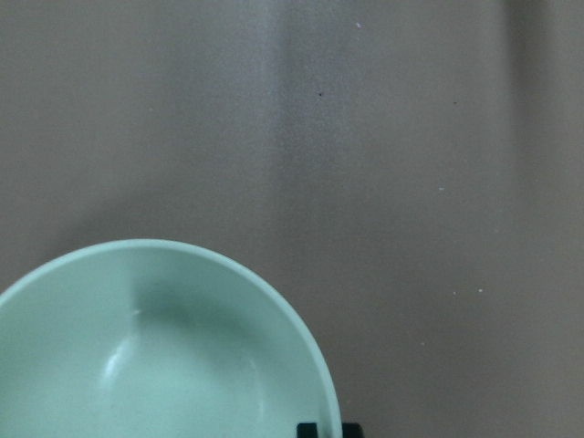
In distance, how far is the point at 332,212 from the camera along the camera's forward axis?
208mm

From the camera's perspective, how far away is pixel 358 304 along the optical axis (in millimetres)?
202

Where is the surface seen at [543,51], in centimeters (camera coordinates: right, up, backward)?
(13.4, 8.9, -22.6)

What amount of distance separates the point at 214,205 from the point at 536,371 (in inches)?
6.82

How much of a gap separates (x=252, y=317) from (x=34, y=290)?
0.261 feet

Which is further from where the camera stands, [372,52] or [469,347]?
[372,52]

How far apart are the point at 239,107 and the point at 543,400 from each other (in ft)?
0.670

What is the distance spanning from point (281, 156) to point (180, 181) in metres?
0.051

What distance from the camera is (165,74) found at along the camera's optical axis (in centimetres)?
21.5

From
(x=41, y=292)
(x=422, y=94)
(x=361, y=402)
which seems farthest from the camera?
(x=422, y=94)

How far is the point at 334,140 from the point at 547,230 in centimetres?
11.5

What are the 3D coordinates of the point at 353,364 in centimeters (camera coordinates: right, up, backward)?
(2.8, -6.9, -19.7)

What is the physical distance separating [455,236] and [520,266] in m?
0.035

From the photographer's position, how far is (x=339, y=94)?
217 mm

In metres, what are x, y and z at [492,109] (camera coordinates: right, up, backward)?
(0.104, 0.057, -0.219)

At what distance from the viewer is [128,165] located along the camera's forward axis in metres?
0.207

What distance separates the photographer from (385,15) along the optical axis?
0.738 ft

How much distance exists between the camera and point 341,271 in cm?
20.4

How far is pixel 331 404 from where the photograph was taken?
140 millimetres

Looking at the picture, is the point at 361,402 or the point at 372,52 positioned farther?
the point at 372,52

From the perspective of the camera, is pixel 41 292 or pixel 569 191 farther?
pixel 569 191

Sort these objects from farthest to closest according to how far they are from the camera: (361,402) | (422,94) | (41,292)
(422,94), (361,402), (41,292)

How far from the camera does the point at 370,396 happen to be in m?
0.196
